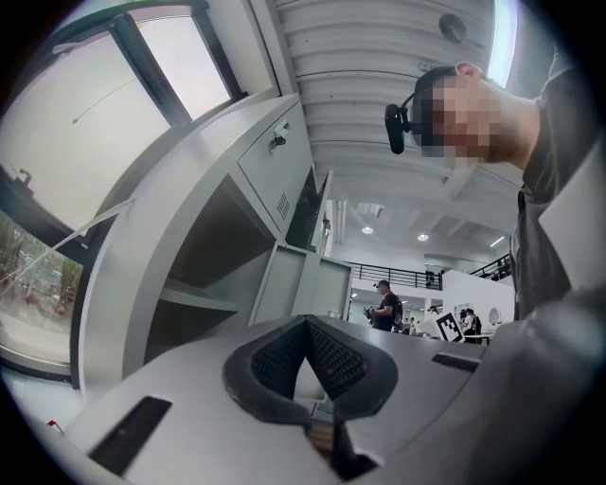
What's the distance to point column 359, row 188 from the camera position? 69.9 in
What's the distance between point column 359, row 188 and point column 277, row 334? 79.9 in
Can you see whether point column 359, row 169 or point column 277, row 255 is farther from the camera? Point column 359, row 169
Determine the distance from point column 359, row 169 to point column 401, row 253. 236.4 in
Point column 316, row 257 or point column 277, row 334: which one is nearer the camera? Point column 277, row 334
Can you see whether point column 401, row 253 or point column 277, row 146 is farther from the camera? Point column 401, row 253
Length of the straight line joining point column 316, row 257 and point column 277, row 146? 13.1 in
